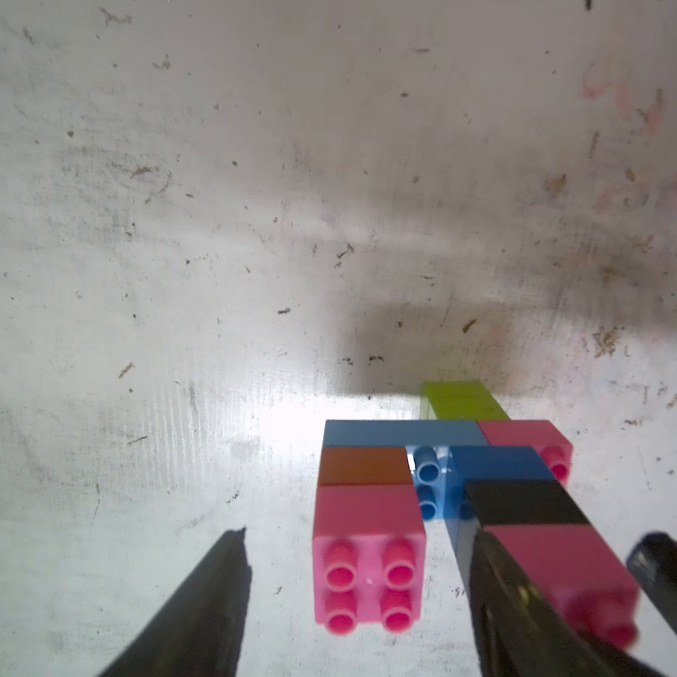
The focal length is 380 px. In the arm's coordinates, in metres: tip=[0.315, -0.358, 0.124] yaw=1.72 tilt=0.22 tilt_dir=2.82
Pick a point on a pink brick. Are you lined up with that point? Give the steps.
Pink brick: pixel (367, 545)
Where the gripper would land: (354, 516)
Error right in the picture ≈ 0.004 m
Error up in the picture ≈ -0.004 m
Picture right, in the arm's axes = (cos(yaw), sin(yaw)) = (cos(1.72), sin(1.72)) = (-0.149, 0.989)
Picture up, in the arm's axes = (-sin(yaw), cos(yaw)) = (-0.989, -0.149)
Move = error right × picture right + error up × picture up = 0.004 × (-0.149, 0.989) + (-0.004) × (-0.989, -0.149) = (0.003, 0.005) m
New position = tip + move = (0.315, -0.358) + (0.003, 0.005) = (0.318, -0.353) m
Distance to move = √(0.003² + 0.005²) = 0.006 m
Lined up (within 0.02 m)? 0.006 < 0.02, so yes
